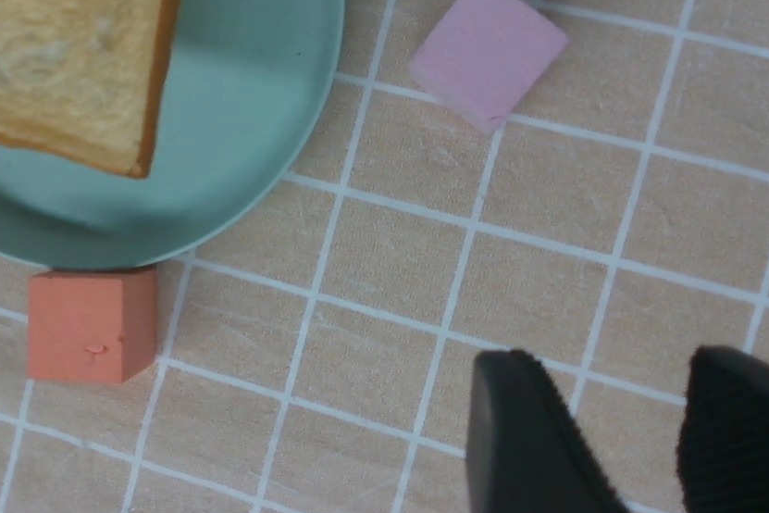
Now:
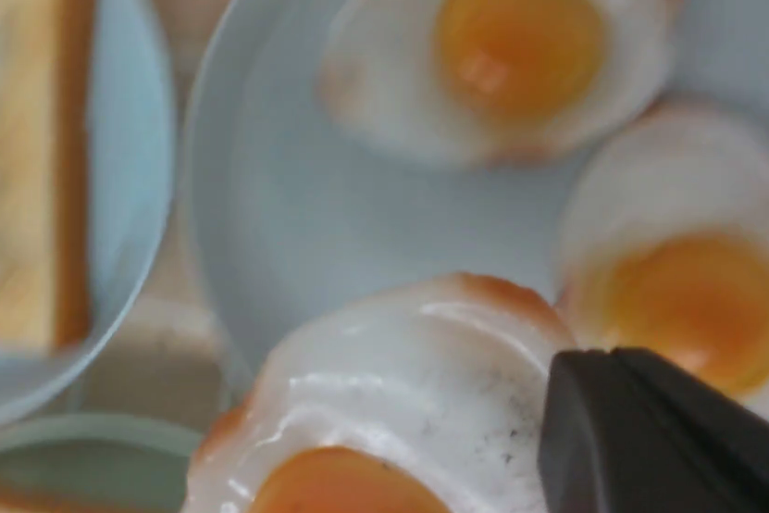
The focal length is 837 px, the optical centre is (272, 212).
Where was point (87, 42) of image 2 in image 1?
out of view
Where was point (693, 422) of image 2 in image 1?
on the gripper
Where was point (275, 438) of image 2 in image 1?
out of view
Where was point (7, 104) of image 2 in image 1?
out of view
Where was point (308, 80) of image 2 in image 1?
out of view
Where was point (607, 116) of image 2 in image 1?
out of view
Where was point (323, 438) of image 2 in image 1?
out of view
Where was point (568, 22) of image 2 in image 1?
out of view
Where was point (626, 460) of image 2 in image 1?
on the gripper
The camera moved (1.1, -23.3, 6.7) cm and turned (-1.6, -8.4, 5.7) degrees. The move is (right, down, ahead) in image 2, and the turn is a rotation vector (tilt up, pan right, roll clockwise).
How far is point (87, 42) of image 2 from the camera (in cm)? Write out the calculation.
In image 1: out of view, so can't triangulate
Depth by eye ≈ 24.1 cm
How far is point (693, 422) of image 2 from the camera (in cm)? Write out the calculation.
In image 1: it moves with the camera, so can't triangulate
Depth by eye ≈ 8.5 cm
